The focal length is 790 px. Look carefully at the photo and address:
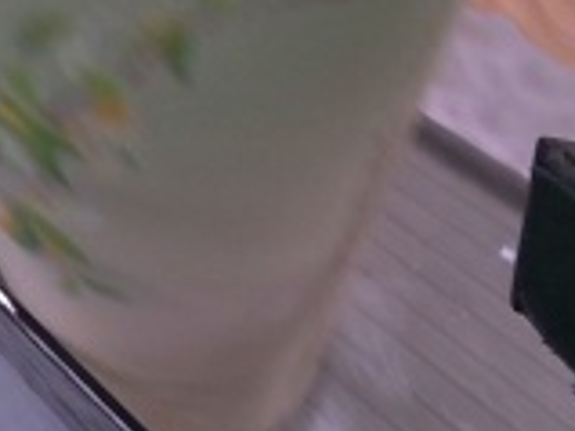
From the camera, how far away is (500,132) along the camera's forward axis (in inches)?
10.05

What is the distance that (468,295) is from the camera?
0.788 feet

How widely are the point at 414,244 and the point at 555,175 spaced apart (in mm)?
153

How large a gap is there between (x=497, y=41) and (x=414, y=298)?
2.99 inches

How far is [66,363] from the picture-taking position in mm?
141

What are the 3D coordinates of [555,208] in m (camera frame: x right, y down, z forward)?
(0.029, -0.001, 0.095)

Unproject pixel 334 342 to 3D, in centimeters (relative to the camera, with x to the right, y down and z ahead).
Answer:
(1.2, 3.4, 22.8)

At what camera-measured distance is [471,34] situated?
23.4 cm

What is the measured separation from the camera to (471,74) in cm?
24.6

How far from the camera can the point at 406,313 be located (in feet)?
0.772

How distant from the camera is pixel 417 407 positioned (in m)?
0.222

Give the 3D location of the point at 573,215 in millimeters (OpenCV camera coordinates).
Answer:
(30, 0, 92)

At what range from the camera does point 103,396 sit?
0.138 m

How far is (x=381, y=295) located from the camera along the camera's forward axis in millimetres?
237
